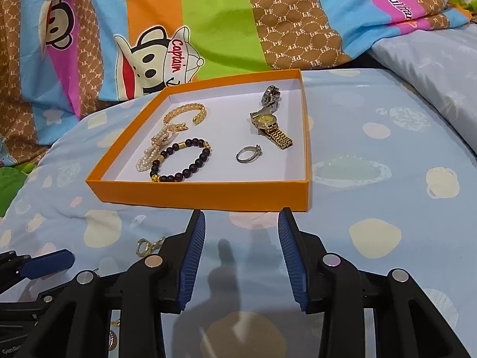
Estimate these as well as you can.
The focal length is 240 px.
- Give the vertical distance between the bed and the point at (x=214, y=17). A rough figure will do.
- It's 10 cm up.
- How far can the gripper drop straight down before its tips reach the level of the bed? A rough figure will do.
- The tips are 3 cm up.
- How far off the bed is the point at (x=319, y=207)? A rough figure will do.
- It's 0 cm up.
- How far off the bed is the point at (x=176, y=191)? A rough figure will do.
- Its height is 2 cm.
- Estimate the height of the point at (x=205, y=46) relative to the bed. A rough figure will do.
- It's 5 cm up.
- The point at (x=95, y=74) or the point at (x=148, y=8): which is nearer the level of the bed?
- It's the point at (x=95, y=74).
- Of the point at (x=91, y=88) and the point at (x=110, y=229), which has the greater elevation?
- The point at (x=91, y=88) is higher.
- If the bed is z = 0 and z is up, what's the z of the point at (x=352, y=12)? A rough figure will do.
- Its height is 8 cm.
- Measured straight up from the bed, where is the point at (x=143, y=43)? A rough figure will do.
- Its height is 9 cm.
